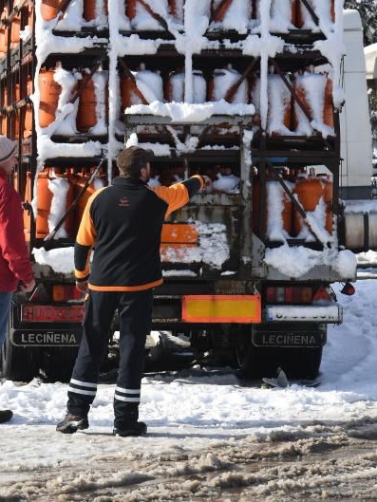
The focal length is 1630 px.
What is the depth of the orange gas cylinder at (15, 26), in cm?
1330.9
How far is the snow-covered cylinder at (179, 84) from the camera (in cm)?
1162.8
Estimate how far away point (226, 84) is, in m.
11.649
